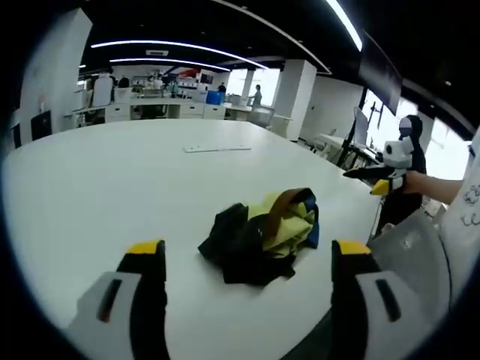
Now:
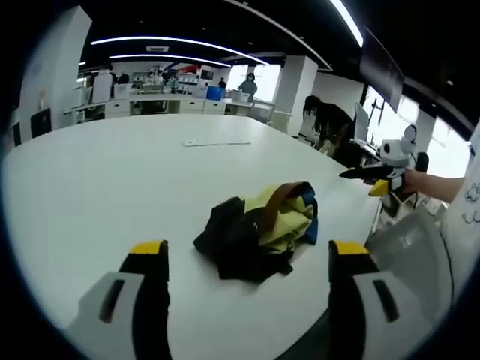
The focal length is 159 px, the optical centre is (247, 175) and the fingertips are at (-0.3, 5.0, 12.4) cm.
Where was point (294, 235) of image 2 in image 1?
[296, 239]
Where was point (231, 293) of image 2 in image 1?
[235, 297]
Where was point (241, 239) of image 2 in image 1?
[245, 245]
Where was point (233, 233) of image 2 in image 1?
[237, 239]
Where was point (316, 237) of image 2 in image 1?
[318, 241]
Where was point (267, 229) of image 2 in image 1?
[270, 234]
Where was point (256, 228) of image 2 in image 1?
[261, 234]
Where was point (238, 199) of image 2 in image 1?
[241, 205]
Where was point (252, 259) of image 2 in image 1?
[256, 263]
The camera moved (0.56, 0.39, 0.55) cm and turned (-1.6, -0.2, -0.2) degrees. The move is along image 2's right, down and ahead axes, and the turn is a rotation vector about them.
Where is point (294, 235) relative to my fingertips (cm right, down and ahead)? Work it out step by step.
Same point in image 1: (296, 239)
Lens distortion: small
With the camera's turn undone = (296, 239) rotated by (1.6, 0.2, 0.2) degrees = (296, 234)
Disparity in x = 296 − 294 = 2 px, too small to triangulate
Depth ≈ 21.8 cm
Right of the camera ≈ 7.1 cm
Down from the camera ≈ 8.9 cm
Offset = (right, down, depth) − fingertips = (7.1, 8.9, 21.8) − (-0.3, 5.0, 12.4) = (7.4, 3.9, 9.4) cm
Between the fingers? no
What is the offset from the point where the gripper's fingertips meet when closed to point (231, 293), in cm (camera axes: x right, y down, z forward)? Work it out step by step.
Same point in image 1: (235, 297)
Lens distortion: too large to triangulate
Depth ≈ 16.0 cm
Right of the camera ≈ -2.0 cm
Down from the camera ≈ 15.0 cm
Offset = (right, down, depth) − fingertips = (-2.0, 15.0, 16.0) − (-0.3, 5.0, 12.4) = (-1.7, 10.0, 3.6) cm
Between the fingers? no
